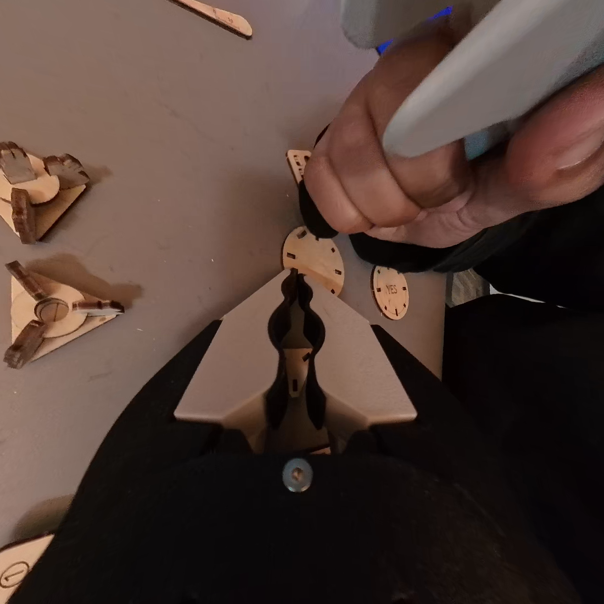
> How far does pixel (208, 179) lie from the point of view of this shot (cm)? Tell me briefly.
Around 13.2 cm.
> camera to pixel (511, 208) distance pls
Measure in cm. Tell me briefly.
Estimated at 8.2 cm.
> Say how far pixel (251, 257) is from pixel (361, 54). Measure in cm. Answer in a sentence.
My estimate is 27.3 cm.
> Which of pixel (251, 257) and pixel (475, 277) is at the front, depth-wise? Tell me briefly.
Looks like pixel (251, 257).
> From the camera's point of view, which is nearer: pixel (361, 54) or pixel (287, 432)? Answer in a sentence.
That's pixel (287, 432).
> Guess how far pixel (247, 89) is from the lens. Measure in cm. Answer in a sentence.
I'd say 15.8 cm.
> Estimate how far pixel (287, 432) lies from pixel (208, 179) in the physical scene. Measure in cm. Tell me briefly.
Approximately 14.0 cm.
